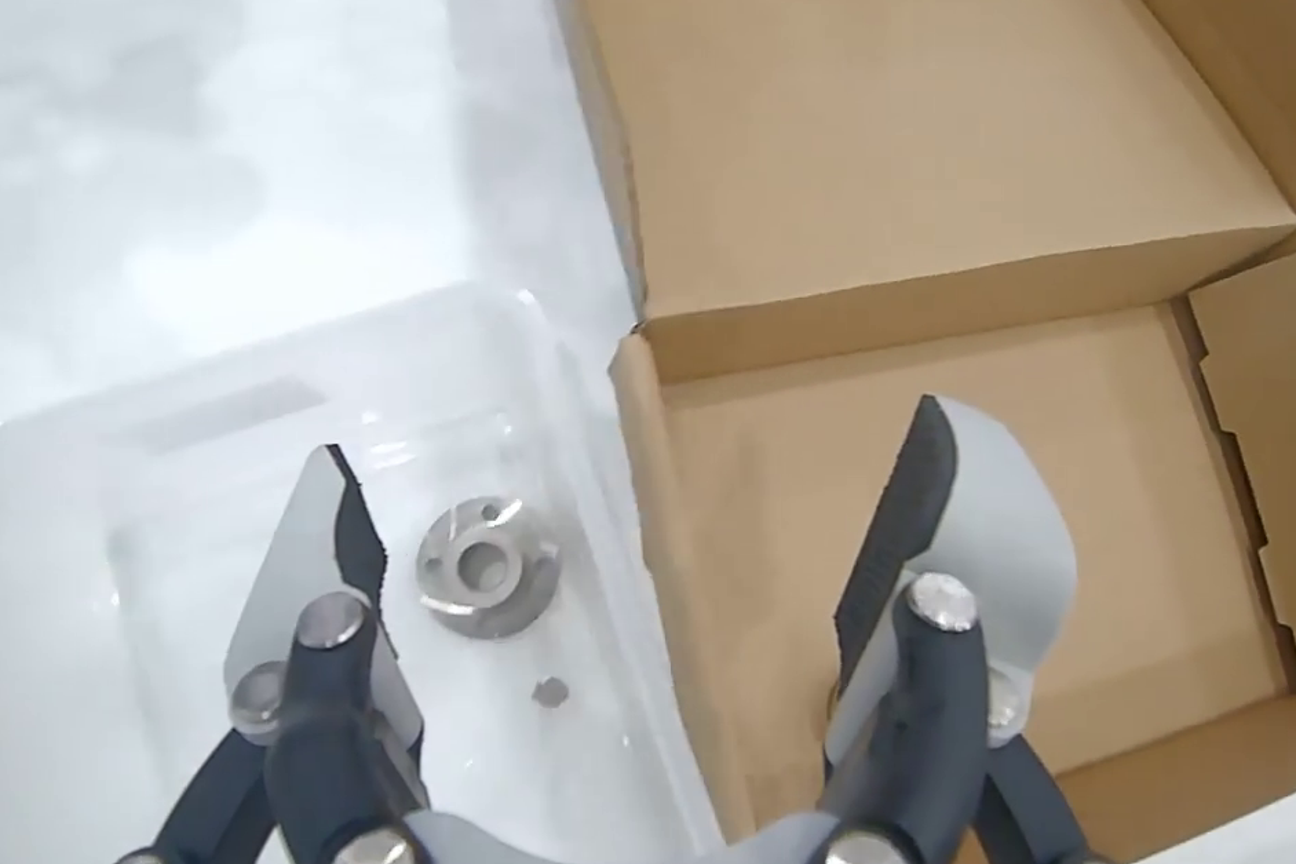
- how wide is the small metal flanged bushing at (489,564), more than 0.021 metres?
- Yes
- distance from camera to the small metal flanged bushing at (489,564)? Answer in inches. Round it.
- It's roughly 11 inches from the lens.
